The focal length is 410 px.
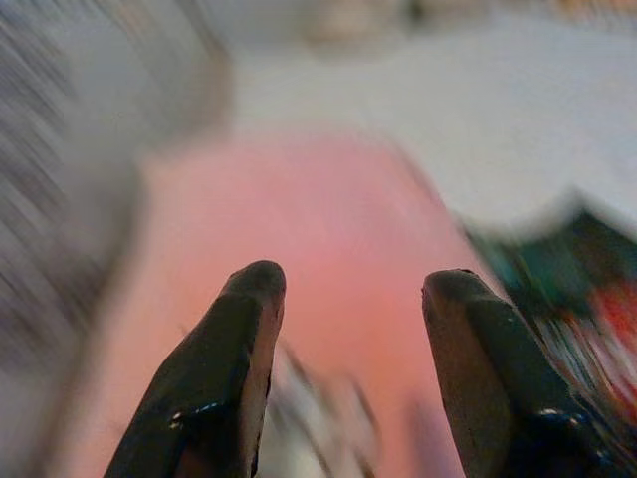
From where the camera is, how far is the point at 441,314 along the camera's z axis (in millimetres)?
90

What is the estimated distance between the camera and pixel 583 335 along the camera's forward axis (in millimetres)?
294

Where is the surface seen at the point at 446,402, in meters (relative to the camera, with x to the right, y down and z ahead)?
(0.028, 0.035, 0.089)

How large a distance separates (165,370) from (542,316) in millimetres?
317

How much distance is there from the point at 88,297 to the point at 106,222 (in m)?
0.07

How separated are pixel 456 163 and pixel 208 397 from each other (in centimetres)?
51.4

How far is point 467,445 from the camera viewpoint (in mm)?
74

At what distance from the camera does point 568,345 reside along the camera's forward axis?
0.29 metres

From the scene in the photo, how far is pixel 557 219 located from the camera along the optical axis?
0.40 metres

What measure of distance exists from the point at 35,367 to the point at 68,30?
0.988 ft

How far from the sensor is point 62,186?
0.28 metres

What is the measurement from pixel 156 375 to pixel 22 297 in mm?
212

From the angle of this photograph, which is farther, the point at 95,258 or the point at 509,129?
the point at 509,129

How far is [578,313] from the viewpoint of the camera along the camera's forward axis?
30.9cm

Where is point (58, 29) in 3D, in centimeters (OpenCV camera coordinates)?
(-22.4, -18.1, 34.8)

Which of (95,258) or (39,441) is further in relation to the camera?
(95,258)

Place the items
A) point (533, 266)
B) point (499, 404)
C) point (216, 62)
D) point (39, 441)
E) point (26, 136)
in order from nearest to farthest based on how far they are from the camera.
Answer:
1. point (499, 404)
2. point (39, 441)
3. point (26, 136)
4. point (533, 266)
5. point (216, 62)

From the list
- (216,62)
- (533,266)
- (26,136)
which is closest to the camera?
(26,136)

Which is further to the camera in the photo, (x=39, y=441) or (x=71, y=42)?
(x=71, y=42)

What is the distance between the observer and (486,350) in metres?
0.07

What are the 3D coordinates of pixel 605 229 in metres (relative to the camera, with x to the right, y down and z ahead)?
(0.265, -0.011, 0.377)

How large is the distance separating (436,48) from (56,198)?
90.2 centimetres

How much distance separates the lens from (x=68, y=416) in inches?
8.92
